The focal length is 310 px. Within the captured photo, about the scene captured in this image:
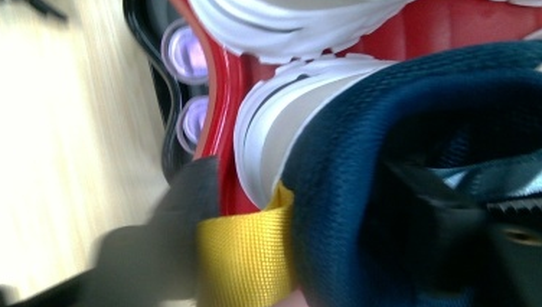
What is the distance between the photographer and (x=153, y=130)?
1.418 ft

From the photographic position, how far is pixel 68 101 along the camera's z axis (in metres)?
0.392

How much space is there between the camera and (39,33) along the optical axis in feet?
1.228

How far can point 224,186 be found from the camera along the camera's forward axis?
0.159m

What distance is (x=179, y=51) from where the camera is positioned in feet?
1.037

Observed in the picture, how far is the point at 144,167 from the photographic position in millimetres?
433

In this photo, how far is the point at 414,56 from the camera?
0.146 m

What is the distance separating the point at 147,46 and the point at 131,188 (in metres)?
0.201

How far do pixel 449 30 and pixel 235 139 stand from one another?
109mm

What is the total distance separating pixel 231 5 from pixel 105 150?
35.0 centimetres

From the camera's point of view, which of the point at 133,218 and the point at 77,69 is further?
the point at 133,218

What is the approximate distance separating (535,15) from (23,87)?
475mm

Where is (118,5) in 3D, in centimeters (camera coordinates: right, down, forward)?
(-19.4, -18.9, 40.1)

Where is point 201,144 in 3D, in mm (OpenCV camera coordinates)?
(-35, -4, 159)

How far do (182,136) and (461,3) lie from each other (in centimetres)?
24.1

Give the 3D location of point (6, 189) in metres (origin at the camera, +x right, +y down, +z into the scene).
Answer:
(-0.322, 0.044, 0.379)

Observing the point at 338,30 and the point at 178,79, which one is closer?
the point at 338,30

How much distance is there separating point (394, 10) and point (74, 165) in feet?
1.355

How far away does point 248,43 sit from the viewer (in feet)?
0.476

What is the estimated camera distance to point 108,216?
1.391 feet

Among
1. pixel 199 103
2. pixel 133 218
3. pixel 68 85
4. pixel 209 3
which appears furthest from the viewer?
pixel 133 218

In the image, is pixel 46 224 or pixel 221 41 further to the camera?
pixel 46 224

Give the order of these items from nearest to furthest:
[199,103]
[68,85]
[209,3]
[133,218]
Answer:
[209,3] < [199,103] < [68,85] < [133,218]
